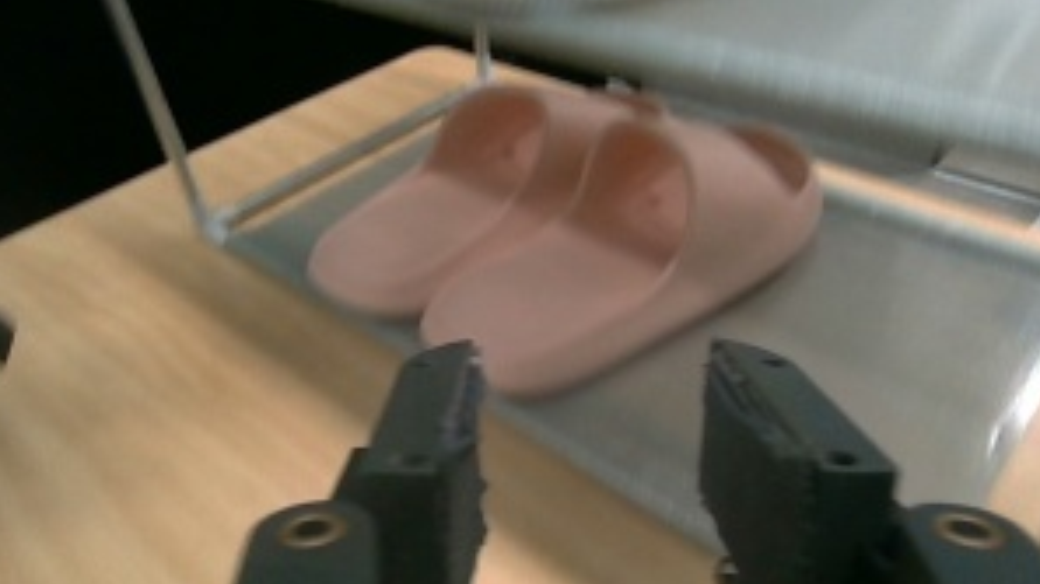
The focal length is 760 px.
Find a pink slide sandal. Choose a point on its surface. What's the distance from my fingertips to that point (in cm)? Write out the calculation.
Where the fingertips would meet: pixel (587, 403), depth ≈ 11.2 cm
Pink slide sandal: pixel (488, 187), depth ≈ 44.4 cm
Forward = object depth - fingertip depth = 44.4 - 11.2 = 33.2 cm
Right of the fingertips ≈ -3.2 cm
Down from the fingertips ≈ -10.7 cm
Distance = √(forward² + right² + down²) = √(33.2² + (-3.2)² + (-10.7)²) = 35.0 cm
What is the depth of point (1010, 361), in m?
0.35
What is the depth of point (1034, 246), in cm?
41.1
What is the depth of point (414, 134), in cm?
56.7
